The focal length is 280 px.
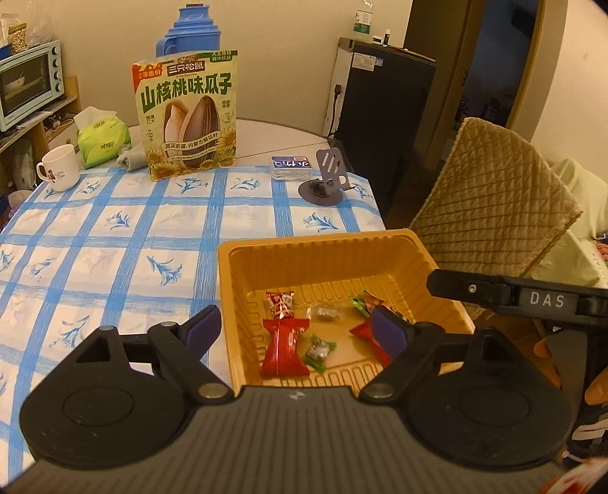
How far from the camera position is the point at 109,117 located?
21.81 inches

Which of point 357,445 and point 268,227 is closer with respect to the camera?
point 357,445

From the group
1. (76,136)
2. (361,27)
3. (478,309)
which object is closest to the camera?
(478,309)

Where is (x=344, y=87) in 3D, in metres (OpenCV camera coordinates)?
(0.160, -0.514, 0.845)

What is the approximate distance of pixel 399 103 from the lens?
2.790 feet

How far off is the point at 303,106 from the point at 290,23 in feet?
1.263

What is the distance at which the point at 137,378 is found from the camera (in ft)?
0.189

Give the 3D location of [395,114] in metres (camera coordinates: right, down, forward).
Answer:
(0.344, -0.437, 0.878)

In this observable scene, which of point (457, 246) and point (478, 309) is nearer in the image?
point (478, 309)

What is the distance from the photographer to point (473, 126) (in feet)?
2.134

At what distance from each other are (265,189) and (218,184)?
0.316ft

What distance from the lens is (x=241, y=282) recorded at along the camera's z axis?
0.348 meters

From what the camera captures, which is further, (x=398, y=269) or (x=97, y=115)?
(x=97, y=115)

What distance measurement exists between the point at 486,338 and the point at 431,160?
296.2cm

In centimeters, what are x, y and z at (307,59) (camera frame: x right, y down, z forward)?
(4.5, -75.0, 100.3)

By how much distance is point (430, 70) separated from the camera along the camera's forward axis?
76.0 cm

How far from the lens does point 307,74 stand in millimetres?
1049

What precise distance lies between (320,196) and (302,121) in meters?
0.780

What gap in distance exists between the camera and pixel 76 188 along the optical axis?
488 mm

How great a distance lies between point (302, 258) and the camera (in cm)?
36.5

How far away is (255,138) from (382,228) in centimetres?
42.5

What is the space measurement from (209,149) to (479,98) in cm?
372.1

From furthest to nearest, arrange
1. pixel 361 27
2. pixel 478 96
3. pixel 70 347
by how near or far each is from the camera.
pixel 478 96 → pixel 361 27 → pixel 70 347
